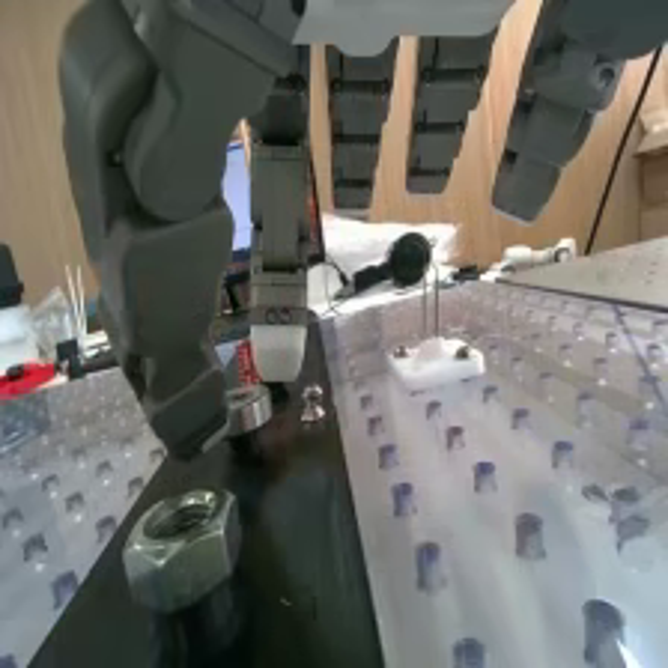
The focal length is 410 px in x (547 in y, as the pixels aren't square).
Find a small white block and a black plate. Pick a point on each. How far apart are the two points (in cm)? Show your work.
Small white block: at (436, 362), depth ≈ 19.1 cm
Black plate: at (293, 574), depth ≈ 8.6 cm
Difference across the image ≈ 6.2 cm
Depth difference = 19.1 − 8.6 = 10.5 cm
Total distance = √(difference across the image² + depth difference²) = √(6.2² + 10.5²) = 12.2 cm
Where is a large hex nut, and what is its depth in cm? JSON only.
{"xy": [183, 553], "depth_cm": 6.8}
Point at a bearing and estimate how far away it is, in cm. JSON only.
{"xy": [251, 410], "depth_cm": 13.7}
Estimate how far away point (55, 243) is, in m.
2.534
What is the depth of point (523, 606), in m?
0.077
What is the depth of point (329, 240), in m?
1.093
